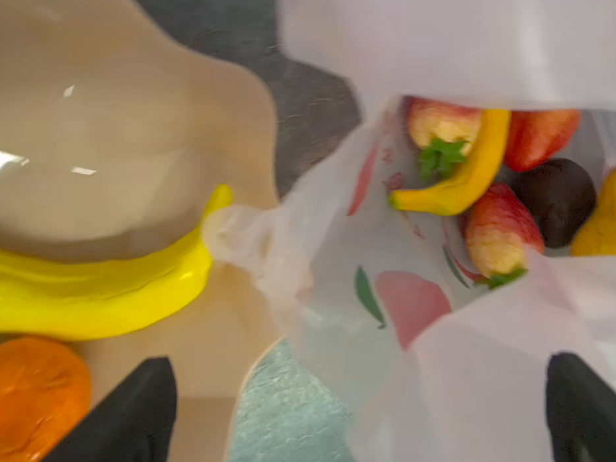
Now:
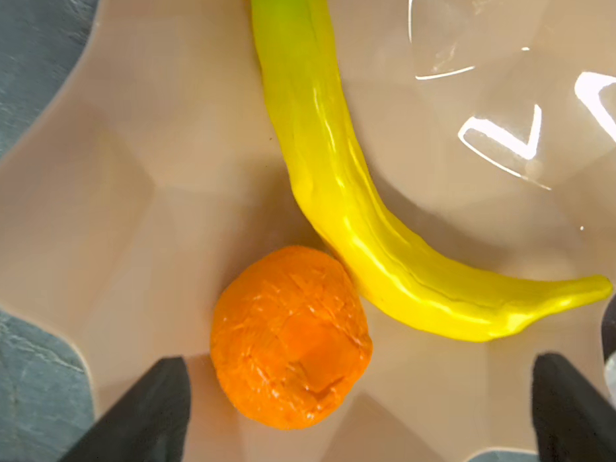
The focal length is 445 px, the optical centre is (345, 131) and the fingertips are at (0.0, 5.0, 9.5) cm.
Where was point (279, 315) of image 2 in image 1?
out of view
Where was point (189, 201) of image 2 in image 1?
out of view
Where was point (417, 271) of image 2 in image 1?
[98, 292]
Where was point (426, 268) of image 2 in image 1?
[109, 282]
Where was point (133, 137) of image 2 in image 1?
out of view
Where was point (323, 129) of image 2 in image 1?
out of view
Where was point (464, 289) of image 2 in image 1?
[151, 271]
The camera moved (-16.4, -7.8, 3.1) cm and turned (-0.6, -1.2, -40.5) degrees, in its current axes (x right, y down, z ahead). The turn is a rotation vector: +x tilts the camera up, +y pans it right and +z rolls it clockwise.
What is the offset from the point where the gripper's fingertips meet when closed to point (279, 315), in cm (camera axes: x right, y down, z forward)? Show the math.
In image 1: out of view, so can't triangulate
Depth by eye ≈ 15.0 cm
Right of the camera ≈ -2.2 cm
Down from the camera ≈ 5.8 cm
Offset = (right, down, depth) − fingertips = (-2.2, 5.8, 15.0) − (0.0, 5.0, 9.5) = (-2.2, 0.8, 5.5) cm
Between the fingers? no
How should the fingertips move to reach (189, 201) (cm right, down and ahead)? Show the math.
In image 1: out of view, so can't triangulate
Depth by eye ≈ 16.8 cm
Right of the camera = (x − centre x) × depth / focal length = (189 − 345) × 16.8 / 445 = -5.9 cm
Down from the camera = (y − centre y) × depth / focal length = (201 − 131) × 16.8 / 445 = 2.6 cm
Offset = (right, down, depth) − fingertips = (-5.9, 2.6, 16.8) − (0.0, 5.0, 9.5) = (-5.9, -2.4, 7.3) cm
Between the fingers? no
